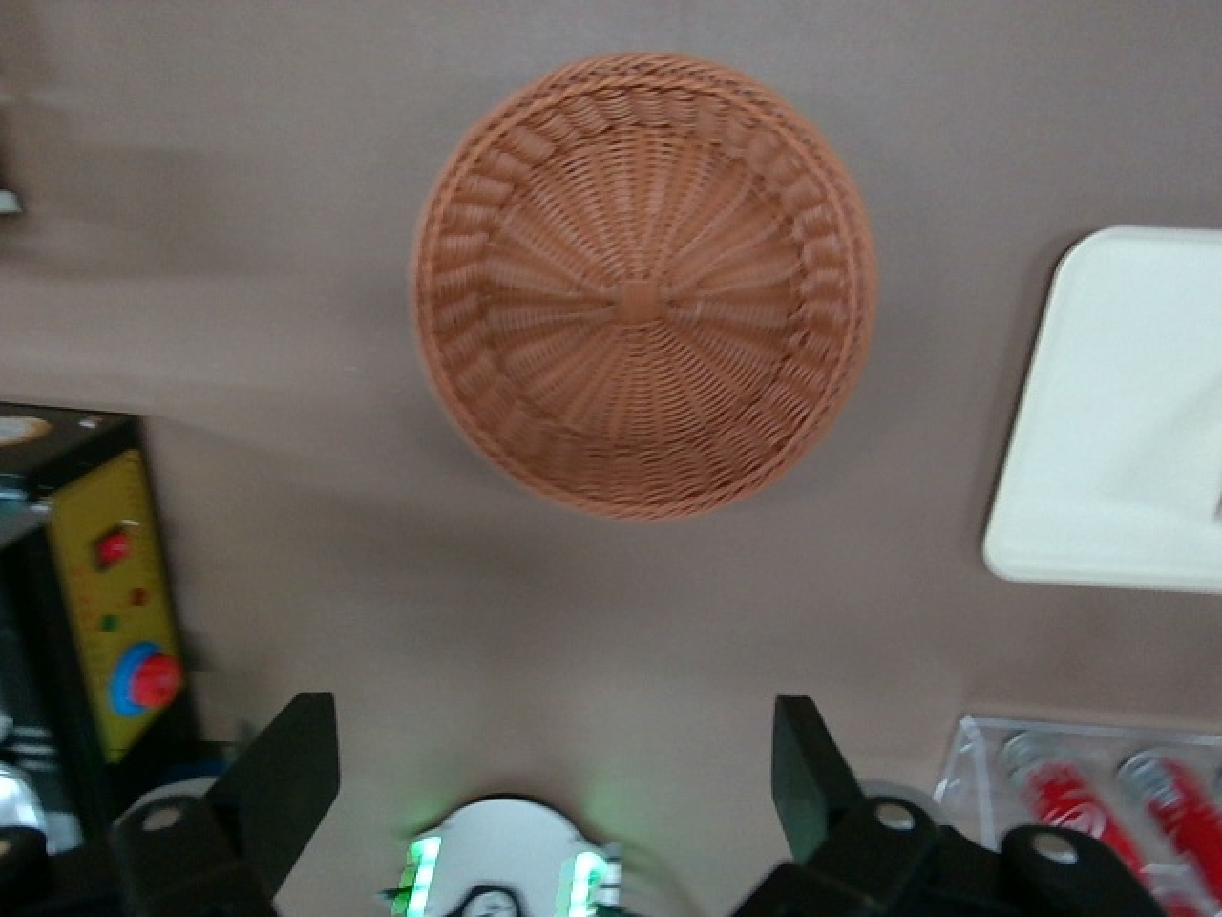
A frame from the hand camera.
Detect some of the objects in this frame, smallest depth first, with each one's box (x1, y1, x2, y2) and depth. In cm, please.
- round wicker basket: [414, 55, 876, 520]; 50.1 cm
- black and yellow machine: [0, 403, 199, 850]; 54.8 cm
- white device: [983, 227, 1222, 592]; 55.2 cm
- red soda can: [1001, 732, 1148, 877]; 58.4 cm
- red soda can: [1119, 751, 1222, 902]; 61.8 cm
- clear plastic container: [934, 716, 1222, 917]; 63.9 cm

